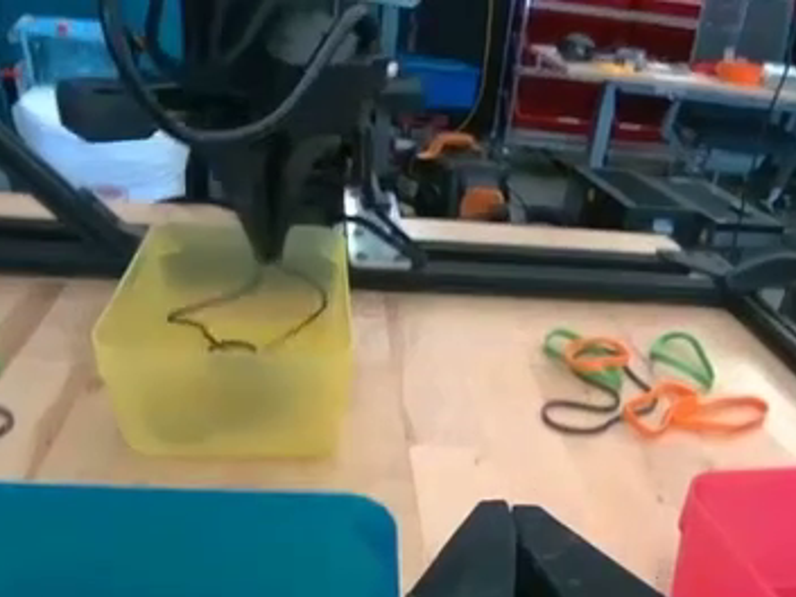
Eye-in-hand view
How far is the yellow basket @ (225, 358) laterally from where the fingertips are? Measure in cm. Answer: 11.4 centimeters to the left, more or less.
How much more forward travel do the fingers need to be level with the yellow basket @ (225, 358)? Measure in cm. Answer: About 24.0 centimeters.
